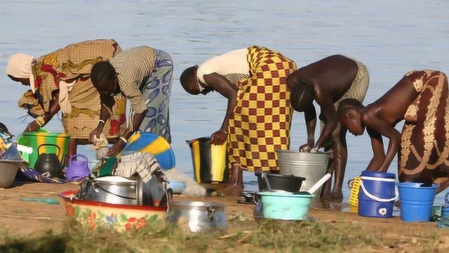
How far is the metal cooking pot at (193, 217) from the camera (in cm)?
1275.8
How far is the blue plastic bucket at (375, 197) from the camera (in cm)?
1615.6
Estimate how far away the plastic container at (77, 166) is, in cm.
1982.8
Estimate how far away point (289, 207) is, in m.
13.867
